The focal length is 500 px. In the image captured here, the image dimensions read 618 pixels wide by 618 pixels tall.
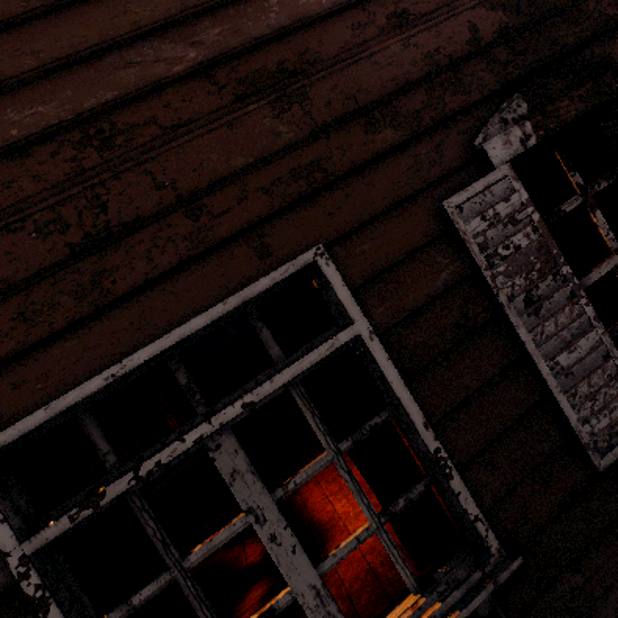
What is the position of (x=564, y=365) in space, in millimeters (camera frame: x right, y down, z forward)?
(1132, 241, 2176)

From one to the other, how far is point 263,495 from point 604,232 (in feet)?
6.41

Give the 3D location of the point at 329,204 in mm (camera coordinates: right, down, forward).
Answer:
(88, -442, 2033)

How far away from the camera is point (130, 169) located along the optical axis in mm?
1881

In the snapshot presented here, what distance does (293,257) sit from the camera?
1995 mm

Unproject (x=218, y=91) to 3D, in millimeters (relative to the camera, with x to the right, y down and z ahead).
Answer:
(-363, -881, 1953)

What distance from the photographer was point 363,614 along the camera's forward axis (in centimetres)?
381

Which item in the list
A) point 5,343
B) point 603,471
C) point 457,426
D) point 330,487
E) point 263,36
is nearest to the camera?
point 5,343

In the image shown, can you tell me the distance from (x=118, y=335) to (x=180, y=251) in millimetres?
368

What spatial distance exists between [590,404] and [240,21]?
2236 mm

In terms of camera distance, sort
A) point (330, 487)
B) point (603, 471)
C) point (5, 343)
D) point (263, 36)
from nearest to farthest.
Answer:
point (5, 343)
point (263, 36)
point (603, 471)
point (330, 487)

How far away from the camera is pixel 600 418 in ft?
7.22

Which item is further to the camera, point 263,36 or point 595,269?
point 595,269

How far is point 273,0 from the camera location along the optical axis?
1.98 metres

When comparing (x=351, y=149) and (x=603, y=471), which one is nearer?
(x=351, y=149)

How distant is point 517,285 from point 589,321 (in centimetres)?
39

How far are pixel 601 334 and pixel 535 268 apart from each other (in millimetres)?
429

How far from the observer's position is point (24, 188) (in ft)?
6.03

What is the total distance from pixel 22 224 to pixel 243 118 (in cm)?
87

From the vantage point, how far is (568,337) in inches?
85.5

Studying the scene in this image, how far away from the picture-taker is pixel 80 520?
1840 millimetres

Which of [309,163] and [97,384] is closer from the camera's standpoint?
[97,384]

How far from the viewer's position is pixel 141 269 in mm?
1898
